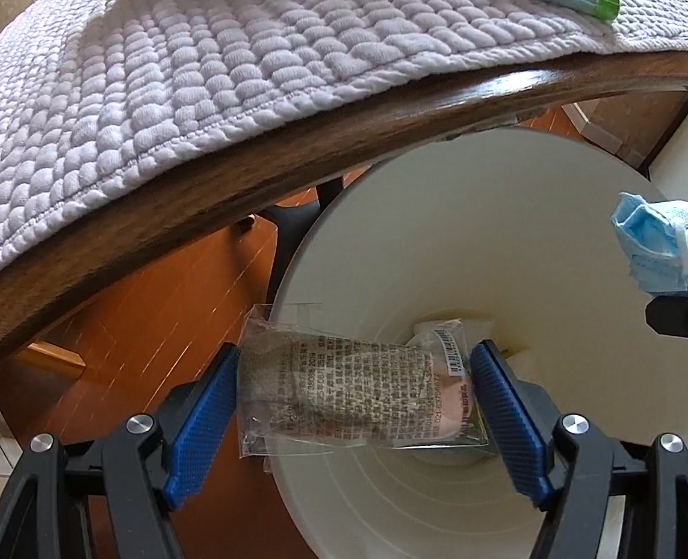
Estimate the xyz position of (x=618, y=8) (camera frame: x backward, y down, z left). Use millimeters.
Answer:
(-95, -119, -122)

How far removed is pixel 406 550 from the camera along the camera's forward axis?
161 millimetres

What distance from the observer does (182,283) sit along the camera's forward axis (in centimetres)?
98.4

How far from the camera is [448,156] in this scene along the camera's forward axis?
0.175 metres

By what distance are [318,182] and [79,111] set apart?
0.323 feet

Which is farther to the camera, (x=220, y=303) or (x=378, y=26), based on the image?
(x=220, y=303)

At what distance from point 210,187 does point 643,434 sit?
0.309 m

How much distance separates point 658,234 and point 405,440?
0.354 ft

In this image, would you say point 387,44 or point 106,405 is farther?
point 106,405

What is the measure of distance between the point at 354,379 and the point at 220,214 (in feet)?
0.189

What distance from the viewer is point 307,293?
17.3 centimetres

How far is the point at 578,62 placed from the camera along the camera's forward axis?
10.0cm

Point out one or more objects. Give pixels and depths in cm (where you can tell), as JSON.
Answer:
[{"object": "clear plastic packet", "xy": [334, 392]}, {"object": "lilac quilted mat", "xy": [177, 64], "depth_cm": 10.2}, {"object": "wooden table", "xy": [238, 168], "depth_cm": 8.9}, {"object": "white trash bin", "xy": [359, 541], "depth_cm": 14.4}, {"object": "mask", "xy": [659, 245], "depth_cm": 9.2}]

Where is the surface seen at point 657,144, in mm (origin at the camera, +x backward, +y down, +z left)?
(-905, -467, -1125)

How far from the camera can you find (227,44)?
0.344 feet

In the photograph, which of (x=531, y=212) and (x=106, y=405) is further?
(x=106, y=405)

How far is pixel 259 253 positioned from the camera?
1.009 meters

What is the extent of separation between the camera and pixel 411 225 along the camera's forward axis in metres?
0.192
